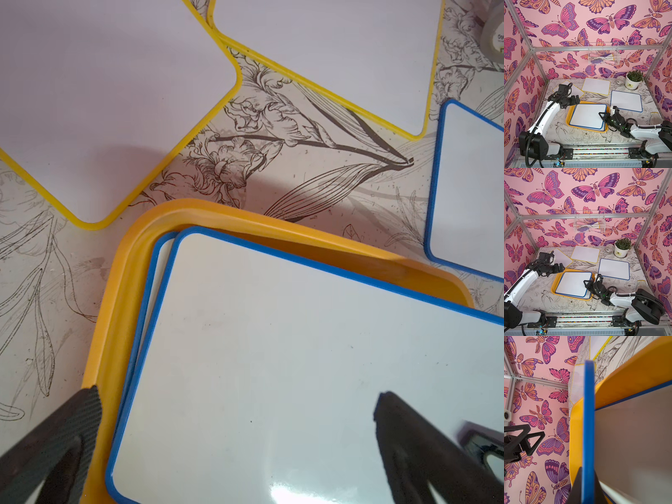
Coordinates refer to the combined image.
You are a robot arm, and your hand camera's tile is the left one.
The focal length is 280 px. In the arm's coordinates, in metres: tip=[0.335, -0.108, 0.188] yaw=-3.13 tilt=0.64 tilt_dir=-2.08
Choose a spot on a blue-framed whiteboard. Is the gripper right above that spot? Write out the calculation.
Blue-framed whiteboard: at (285, 348)
Spot straight below the gripper: (183, 334)
Error right in the image ≈ 0.075 m
Error up in the image ≈ -0.013 m
Image right, in the arm's axes = (cos(yaw), sin(yaw)) = (cos(-3.13), sin(-3.13)) = (-1.000, -0.012)
Image up, in the arm's axes = (-sin(yaw), cos(yaw)) = (0.012, -1.000)
Move = error right · image right + error up · image up = 0.075 · (-1.000, -0.012) + (-0.013) · (0.012, -1.000) = (-0.075, 0.012) m
New position = tip + move = (0.335, -0.108) + (-0.075, 0.012) = (0.260, -0.096) m
Distance to move = √((-0.075)² + 0.012²) = 0.076 m
Lined up (within 0.02 m)? 0.076 ≥ 0.02, so no
